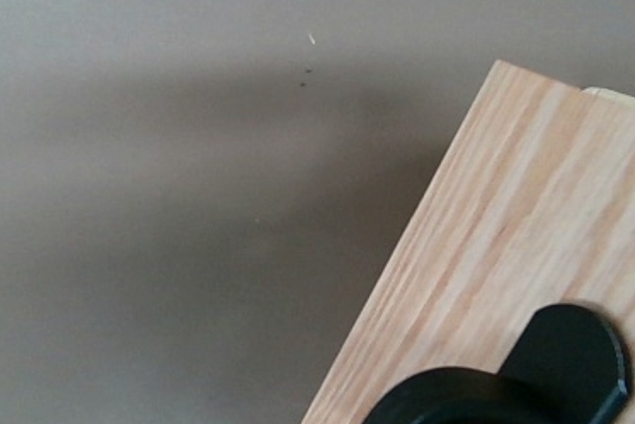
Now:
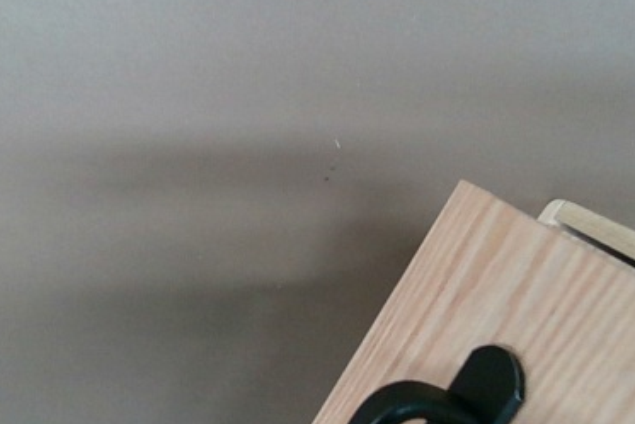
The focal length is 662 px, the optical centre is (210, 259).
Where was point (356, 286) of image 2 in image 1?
[350, 214]
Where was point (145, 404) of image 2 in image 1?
[117, 367]
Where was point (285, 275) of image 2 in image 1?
[263, 207]
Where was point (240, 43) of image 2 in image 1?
out of view
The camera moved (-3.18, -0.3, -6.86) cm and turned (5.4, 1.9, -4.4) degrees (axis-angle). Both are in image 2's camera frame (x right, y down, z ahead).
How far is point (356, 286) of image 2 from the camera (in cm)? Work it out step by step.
Same point in image 1: (350, 214)
Lens distortion: small
With the camera's turn undone = (350, 214) rotated by (-5.4, -1.9, 4.4) degrees = (328, 286)
Parallax in x = 328 - 356 = -28 px
Pixels from centre = 328 - 210 = 118 px
Depth = (focal length × move right - pixels from centre × move ahead) / parallax = (662 × (-3.18) - 118 × (-6.86)) / (-28) = (-2105.16 - (-809.48)) / (-28) = -1295.68 / (-28) = 46.3 cm
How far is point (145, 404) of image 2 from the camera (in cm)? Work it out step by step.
Same point in image 1: (117, 367)
Lens distortion: small
With the camera's turn undone = (117, 367) rotated by (-5.4, -1.9, 4.4) degrees = (82, 424)
Parallax in x = 82 - 145 = -63 px
Pixels from centre = 82 - 210 = -128 px
Depth = (focal length × move right - pixels from centre × move ahead) / parallax = (662 × (-3.18) - (-128) × (-6.86)) / (-63) = (-2105.16 - 878.08) / (-63) = -2983.24 / (-63) = 47.4 cm
